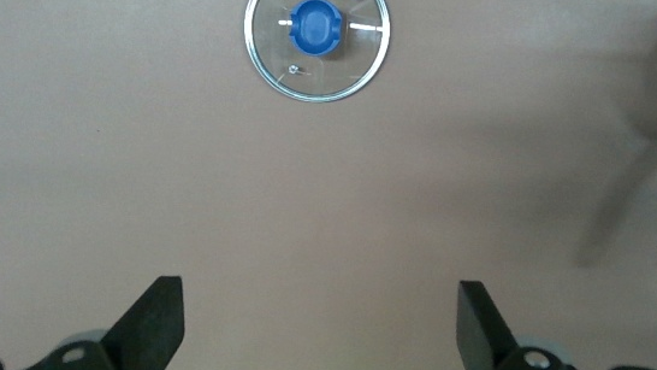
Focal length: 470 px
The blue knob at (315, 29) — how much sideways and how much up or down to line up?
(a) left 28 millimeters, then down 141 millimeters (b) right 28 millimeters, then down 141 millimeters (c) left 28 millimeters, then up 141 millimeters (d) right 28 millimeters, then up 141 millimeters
c
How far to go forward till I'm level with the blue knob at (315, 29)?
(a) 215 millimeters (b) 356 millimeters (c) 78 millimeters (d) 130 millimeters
b
